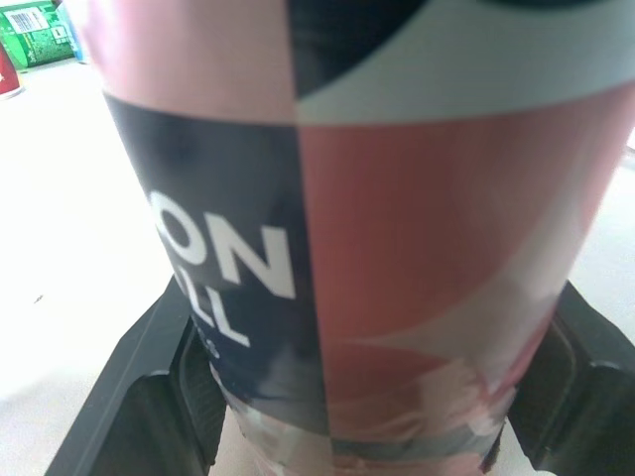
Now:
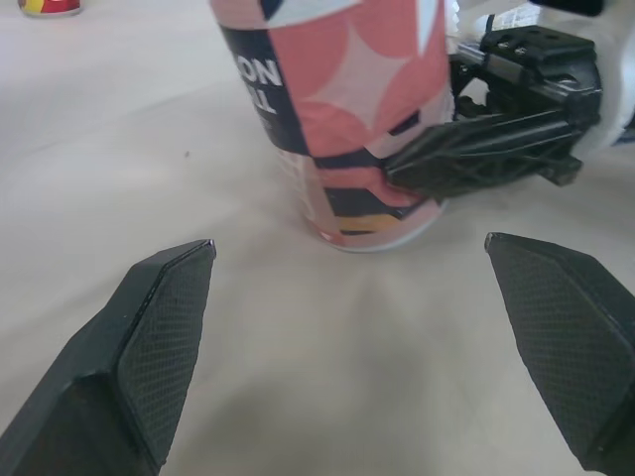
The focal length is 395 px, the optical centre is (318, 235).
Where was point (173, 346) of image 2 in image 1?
on the gripper
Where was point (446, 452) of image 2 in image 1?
out of view
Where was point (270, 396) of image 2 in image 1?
out of view
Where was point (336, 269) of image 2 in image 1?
out of view
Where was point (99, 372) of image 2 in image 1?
on the gripper
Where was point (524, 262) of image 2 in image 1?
on the gripper
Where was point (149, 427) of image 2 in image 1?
on the gripper
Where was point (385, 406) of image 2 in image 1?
out of view
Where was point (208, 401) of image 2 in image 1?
out of view
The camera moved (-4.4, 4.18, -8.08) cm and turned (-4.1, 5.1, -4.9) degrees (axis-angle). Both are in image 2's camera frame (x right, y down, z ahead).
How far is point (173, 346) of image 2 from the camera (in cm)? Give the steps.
In image 1: it moves with the camera, so can't triangulate
Estimated depth ≈ 7.4 cm
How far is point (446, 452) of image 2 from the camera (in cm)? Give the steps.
In image 1: out of view, so can't triangulate
Estimated depth ≈ 10.8 cm
